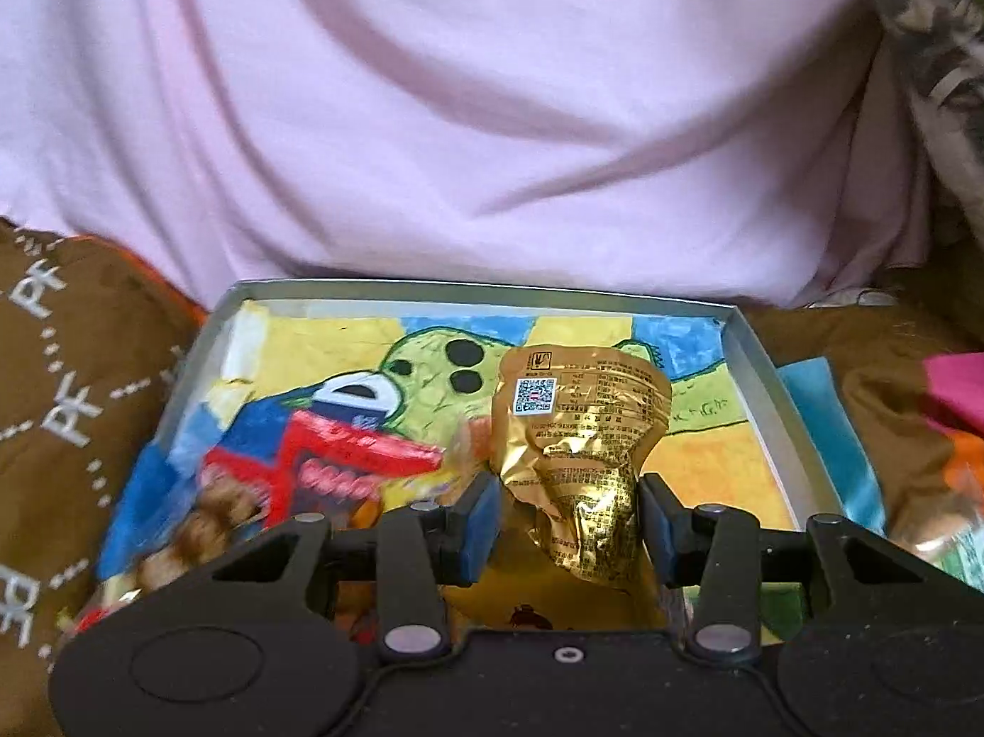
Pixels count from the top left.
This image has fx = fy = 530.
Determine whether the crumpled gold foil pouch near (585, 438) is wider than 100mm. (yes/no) No
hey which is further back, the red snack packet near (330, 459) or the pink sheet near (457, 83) The pink sheet
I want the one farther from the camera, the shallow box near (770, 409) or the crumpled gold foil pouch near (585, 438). The shallow box
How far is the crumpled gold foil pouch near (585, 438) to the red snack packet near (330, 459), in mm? ~141mm
